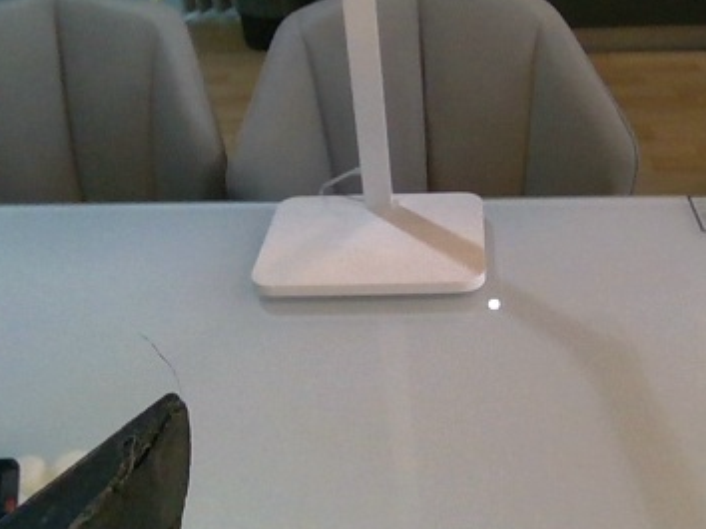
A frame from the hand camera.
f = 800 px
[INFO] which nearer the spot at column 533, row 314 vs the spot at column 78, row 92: spot at column 533, row 314
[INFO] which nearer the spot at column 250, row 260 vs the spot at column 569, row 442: spot at column 569, row 442
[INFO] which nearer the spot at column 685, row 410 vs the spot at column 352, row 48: spot at column 685, row 410
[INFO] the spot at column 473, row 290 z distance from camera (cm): 74.6
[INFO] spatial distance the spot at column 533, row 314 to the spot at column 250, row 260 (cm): 29.5
